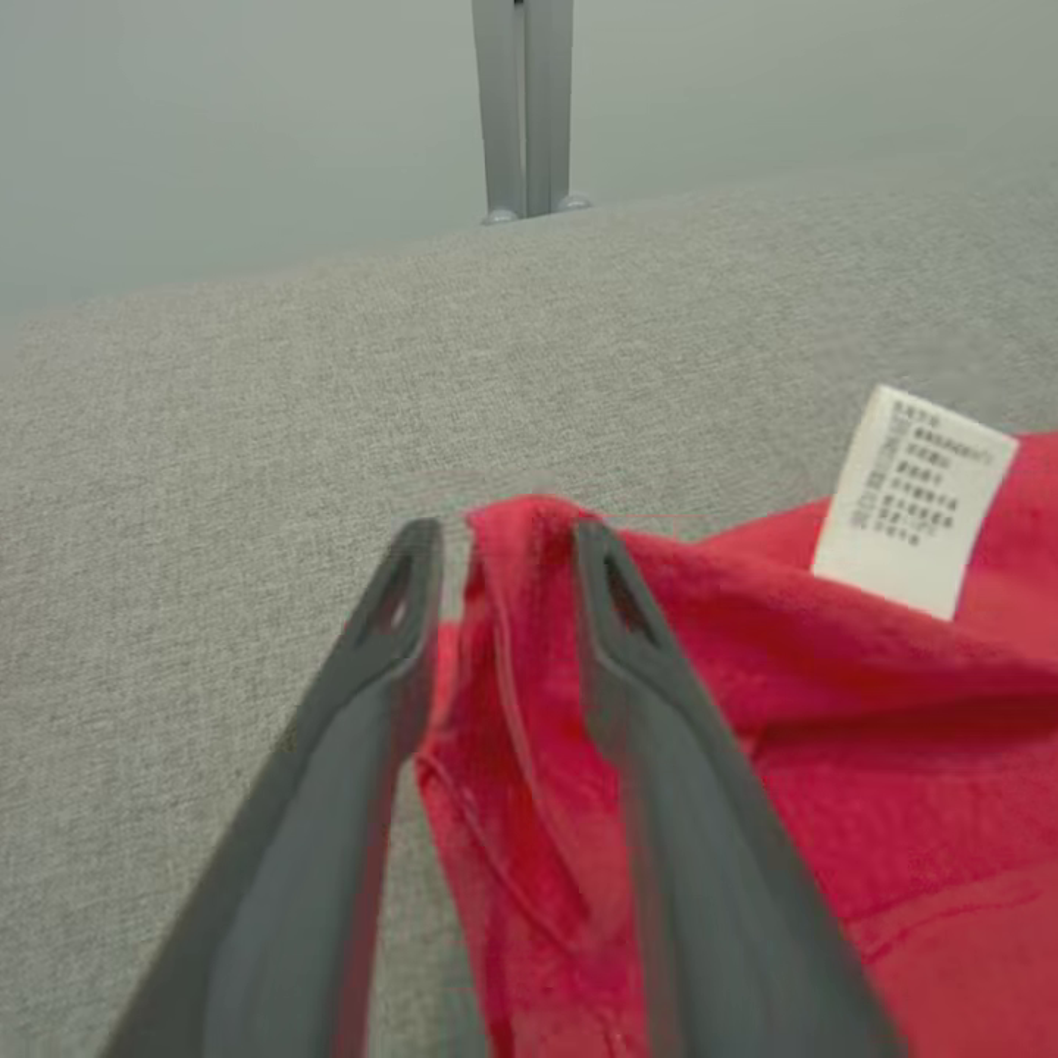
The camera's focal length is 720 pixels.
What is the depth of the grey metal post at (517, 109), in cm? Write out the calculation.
Real size ≈ 7.5 cm
Edges: (481, 109), (570, 109)
Size in pixels = 570 - 481 = 89 px
Distance = focal length * real size / size in pixels = 720 * 7.5 / 89 = 60.7 cm
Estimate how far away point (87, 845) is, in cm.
14.1
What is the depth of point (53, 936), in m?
0.130
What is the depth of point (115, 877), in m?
0.136
